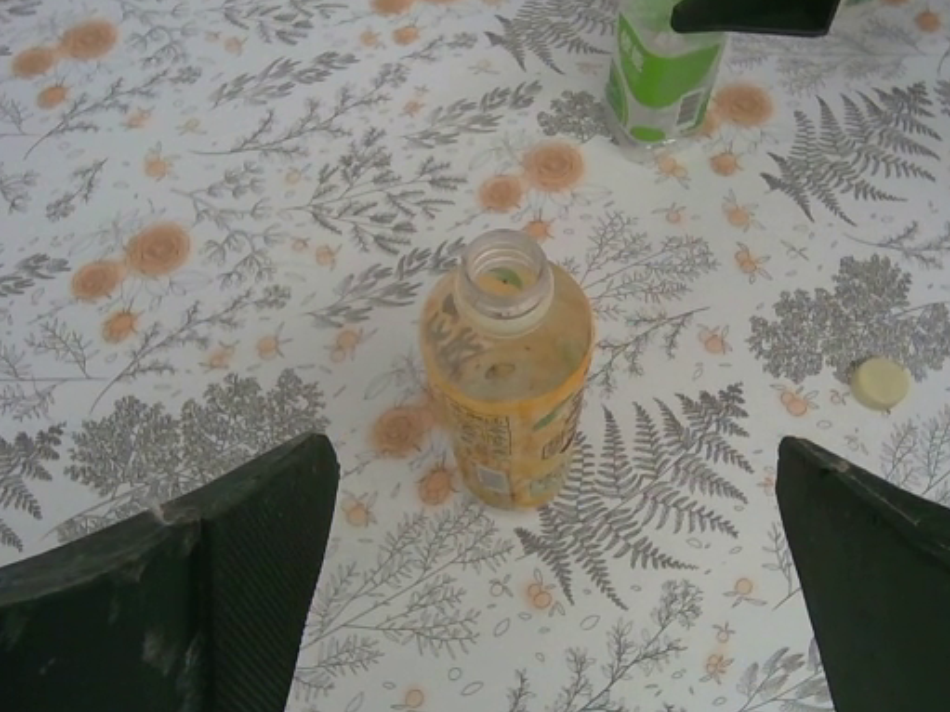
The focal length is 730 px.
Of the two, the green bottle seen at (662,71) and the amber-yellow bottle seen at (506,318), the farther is the green bottle.
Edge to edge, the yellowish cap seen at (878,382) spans 3 cm.
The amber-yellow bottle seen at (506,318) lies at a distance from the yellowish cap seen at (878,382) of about 29 cm.
